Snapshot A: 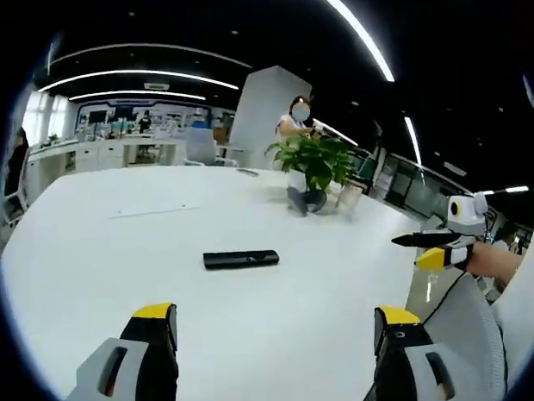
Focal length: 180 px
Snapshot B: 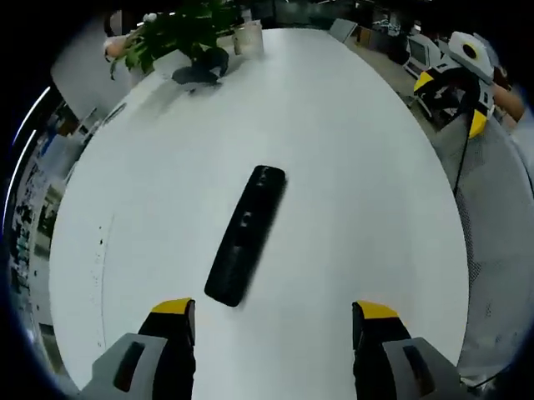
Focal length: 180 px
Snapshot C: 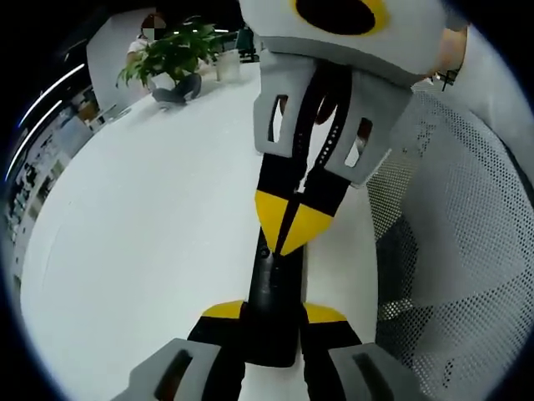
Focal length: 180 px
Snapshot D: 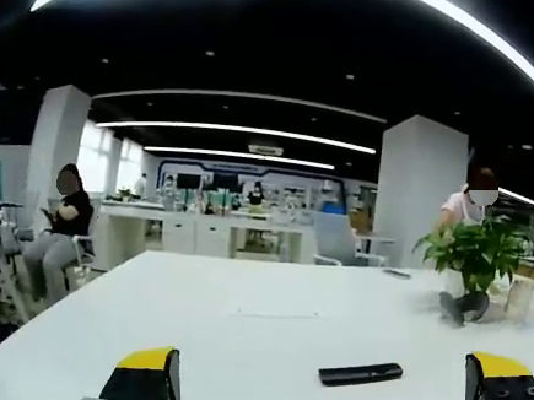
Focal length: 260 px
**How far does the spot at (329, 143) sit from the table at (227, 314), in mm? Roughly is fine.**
about 4342 millimeters

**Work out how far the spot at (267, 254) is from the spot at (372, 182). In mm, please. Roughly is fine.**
about 2461 millimeters

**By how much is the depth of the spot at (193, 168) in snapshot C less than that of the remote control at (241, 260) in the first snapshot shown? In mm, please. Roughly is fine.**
109 millimeters

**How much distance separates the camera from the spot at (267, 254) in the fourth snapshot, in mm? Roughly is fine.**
about 4493 millimeters

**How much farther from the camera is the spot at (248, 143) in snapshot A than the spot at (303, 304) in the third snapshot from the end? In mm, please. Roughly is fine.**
2824 millimeters

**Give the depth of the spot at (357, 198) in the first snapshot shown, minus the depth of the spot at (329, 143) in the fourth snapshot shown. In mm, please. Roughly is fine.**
-3808 millimeters

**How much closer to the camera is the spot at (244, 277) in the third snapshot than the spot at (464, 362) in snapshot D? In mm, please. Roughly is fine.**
184 millimeters

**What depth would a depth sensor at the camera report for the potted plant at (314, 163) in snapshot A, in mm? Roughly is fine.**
about 696 millimeters

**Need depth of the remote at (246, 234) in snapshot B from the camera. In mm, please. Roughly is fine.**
about 169 millimeters

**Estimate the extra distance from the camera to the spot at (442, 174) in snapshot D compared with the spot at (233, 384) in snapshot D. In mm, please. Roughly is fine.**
about 2336 millimeters

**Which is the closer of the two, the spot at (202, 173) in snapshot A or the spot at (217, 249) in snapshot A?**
the spot at (217, 249) in snapshot A

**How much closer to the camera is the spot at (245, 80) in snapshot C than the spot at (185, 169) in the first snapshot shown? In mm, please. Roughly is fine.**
391 millimeters

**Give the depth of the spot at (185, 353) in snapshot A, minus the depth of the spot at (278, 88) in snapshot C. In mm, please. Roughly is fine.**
65 millimeters

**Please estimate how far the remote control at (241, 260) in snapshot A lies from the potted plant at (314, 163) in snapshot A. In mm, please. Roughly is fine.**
about 511 millimeters

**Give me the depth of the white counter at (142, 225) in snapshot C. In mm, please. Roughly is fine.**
about 163 millimeters

